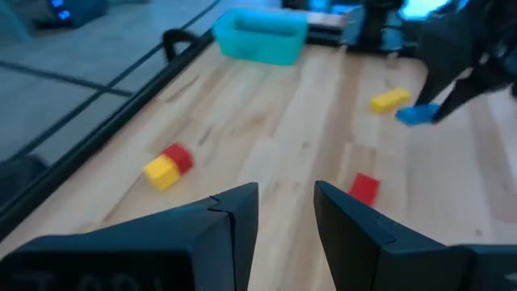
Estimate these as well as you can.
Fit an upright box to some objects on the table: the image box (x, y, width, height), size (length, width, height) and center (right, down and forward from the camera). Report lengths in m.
- yellow block: [144, 154, 36, 37], [0.037, 0.030, 0.029], [-0.129, 0.039, 0.354] m
- red block: [162, 142, 31, 33], [0.033, 0.024, 0.029], [-0.111, 0.020, 0.371] m

